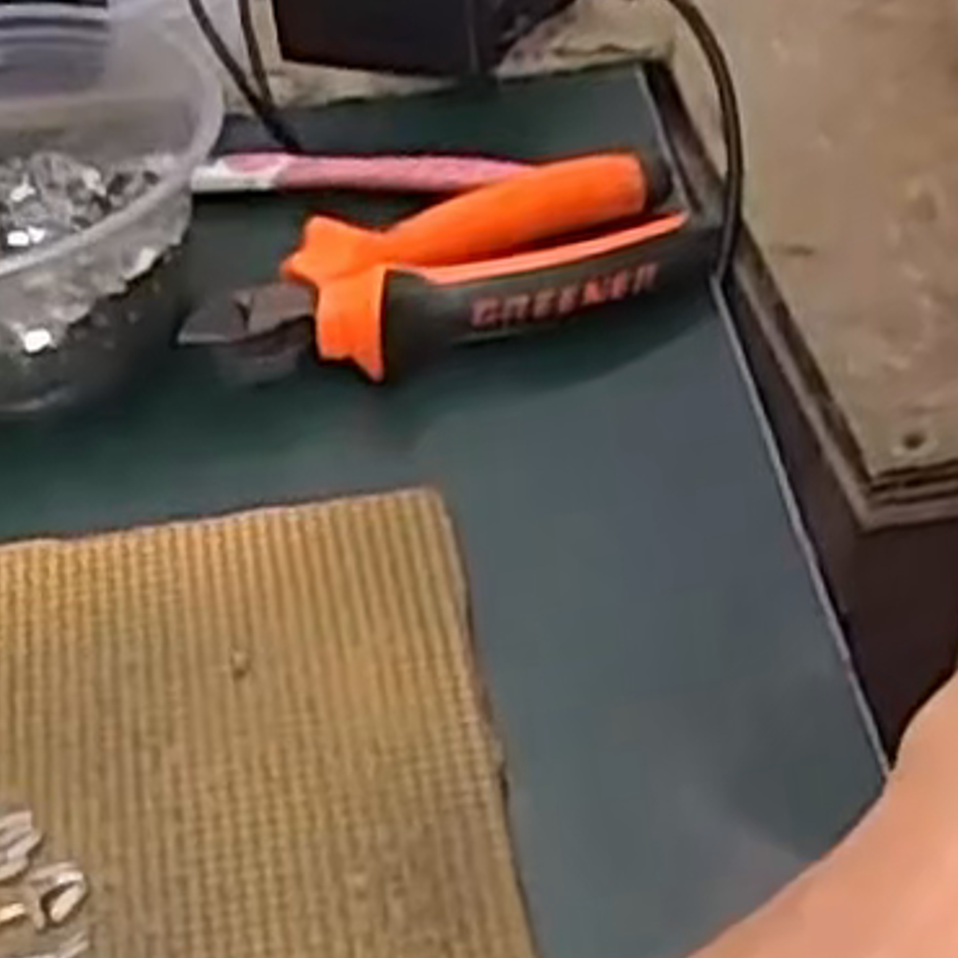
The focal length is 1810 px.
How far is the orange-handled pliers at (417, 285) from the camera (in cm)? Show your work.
Opposite edges: (182, 342), (699, 213)
Real size parallel to the image plane ≈ 15.3 cm
Size in the image = √((699 − 182)² + (342 − 213)²) = 533 px
Distance = focal length × real size ÷ size in the image = 1810 × 15.3 ÷ 533 = 52.0 cm
